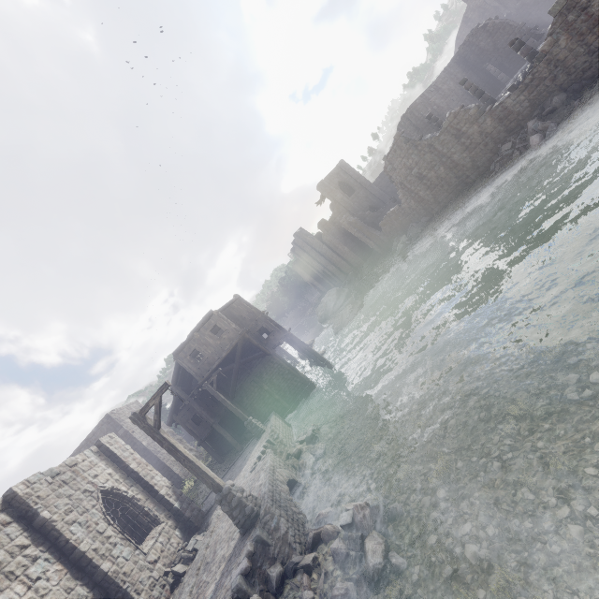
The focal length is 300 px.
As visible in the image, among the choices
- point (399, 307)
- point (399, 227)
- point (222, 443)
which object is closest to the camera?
point (399, 307)

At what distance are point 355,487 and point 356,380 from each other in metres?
8.27

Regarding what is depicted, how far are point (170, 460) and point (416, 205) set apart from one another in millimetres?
35778

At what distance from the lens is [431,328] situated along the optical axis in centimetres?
1344

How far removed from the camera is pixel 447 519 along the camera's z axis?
5707 millimetres

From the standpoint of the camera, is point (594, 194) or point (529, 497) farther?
point (594, 194)

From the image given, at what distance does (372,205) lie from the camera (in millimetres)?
45469

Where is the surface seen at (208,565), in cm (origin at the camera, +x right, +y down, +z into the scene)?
(-292, 852, 958)

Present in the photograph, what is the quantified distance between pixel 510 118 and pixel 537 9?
3105 centimetres

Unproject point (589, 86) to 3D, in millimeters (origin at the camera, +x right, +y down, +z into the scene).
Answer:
(14394, -10581, 14883)

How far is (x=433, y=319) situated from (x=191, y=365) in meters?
17.3

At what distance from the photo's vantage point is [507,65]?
106 feet

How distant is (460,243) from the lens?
63.1 ft

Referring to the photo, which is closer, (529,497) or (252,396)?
(529,497)

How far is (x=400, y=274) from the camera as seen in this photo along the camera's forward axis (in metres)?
28.3

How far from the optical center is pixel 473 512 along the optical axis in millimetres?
5441

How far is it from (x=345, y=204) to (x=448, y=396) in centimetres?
3990

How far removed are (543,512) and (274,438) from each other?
43.4 feet

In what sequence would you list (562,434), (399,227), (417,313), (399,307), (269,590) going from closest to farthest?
1. (562,434)
2. (269,590)
3. (417,313)
4. (399,307)
5. (399,227)

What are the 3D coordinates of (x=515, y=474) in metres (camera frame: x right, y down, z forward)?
(3.85, 3.12, 5.35)

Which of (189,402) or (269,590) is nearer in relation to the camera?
(269,590)

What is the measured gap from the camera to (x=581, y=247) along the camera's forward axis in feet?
28.2

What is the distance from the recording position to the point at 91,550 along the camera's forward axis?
10133 millimetres
